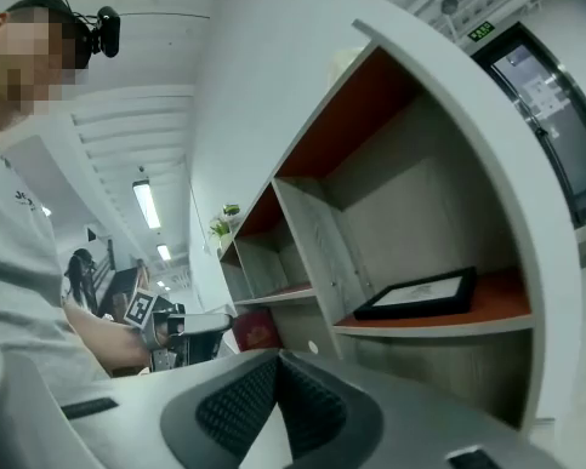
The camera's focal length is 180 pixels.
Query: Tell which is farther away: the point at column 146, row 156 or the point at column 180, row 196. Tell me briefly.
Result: It's the point at column 180, row 196.
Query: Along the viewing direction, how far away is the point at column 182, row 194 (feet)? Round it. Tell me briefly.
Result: Depth: 9ft.
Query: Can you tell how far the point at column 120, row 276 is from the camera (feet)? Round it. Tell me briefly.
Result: 10ft.
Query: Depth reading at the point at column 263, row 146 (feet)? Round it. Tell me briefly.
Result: Roughly 2ft from the viewpoint.
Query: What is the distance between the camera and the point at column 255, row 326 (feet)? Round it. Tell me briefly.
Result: 2ft, roughly.
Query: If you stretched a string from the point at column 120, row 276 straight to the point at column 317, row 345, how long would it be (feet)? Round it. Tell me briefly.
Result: roughly 15ft
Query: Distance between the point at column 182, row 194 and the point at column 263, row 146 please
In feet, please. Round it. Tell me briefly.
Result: About 9ft.
